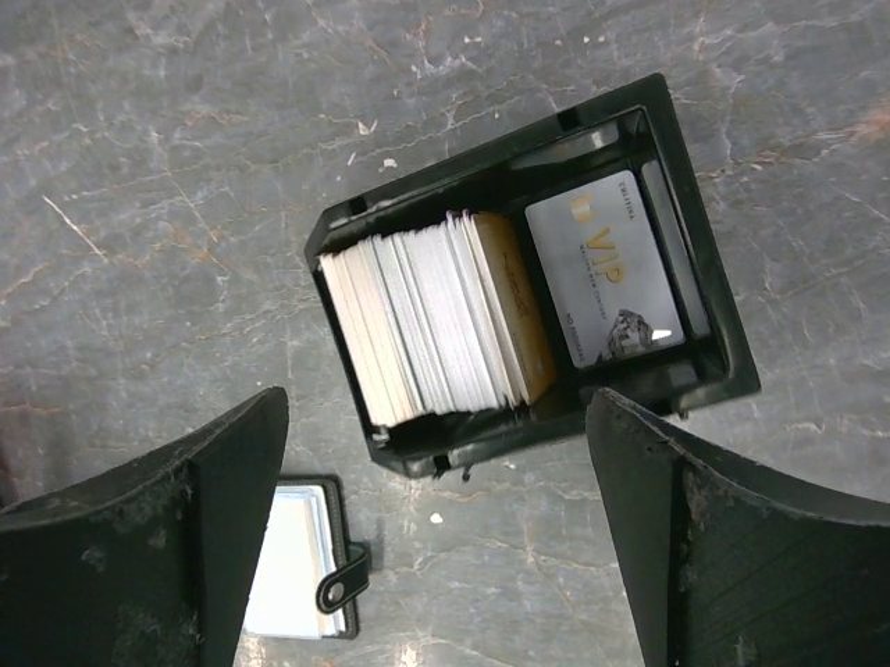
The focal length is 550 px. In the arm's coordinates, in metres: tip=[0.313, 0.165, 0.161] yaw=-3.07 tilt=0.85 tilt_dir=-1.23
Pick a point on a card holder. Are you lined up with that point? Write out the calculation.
Card holder: at (556, 424)
Spot straight below the gripper: (497, 361)
Error right in the image: about 0.027 m
Error up in the image: about -0.022 m
Image right, in the arm's axes = (cos(yaw), sin(yaw)) = (cos(-3.07), sin(-3.07)) = (-0.997, -0.072)
Image up, in the arm's axes = (-sin(yaw), cos(yaw)) = (0.072, -0.997)
Move = error right * image right + error up * image up = 0.027 * (-0.997, -0.072) + (-0.022) * (0.072, -0.997) = (-0.029, 0.020) m
Target = tip + move = (0.313, 0.165) + (-0.029, 0.020) = (0.284, 0.185) m
Length of the move = sqrt((-0.029)^2 + 0.020^2) = 0.035 m
Lined up (within 0.02 m)? 0.035 >= 0.02, so no
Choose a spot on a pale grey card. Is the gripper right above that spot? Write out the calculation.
Pale grey card: at (605, 271)
Spot straight below the gripper: (497, 361)
Error right in the image: about 0.046 m
Error up in the image: about 0.040 m
Image right, in the arm's axes = (cos(yaw), sin(yaw)) = (cos(-3.07), sin(-3.07)) = (-0.997, -0.072)
Image up, in the arm's axes = (-sin(yaw), cos(yaw)) = (0.072, -0.997)
Move = error right * image right + error up * image up = 0.046 * (-0.997, -0.072) + 0.040 * (0.072, -0.997) = (-0.043, -0.043) m
Target = tip + move = (0.313, 0.165) + (-0.043, -0.043) = (0.270, 0.122) m
Length of the move = sqrt((-0.043)^2 + (-0.043)^2) = 0.061 m
Lined up (within 0.02 m)? 0.061 >= 0.02, so no
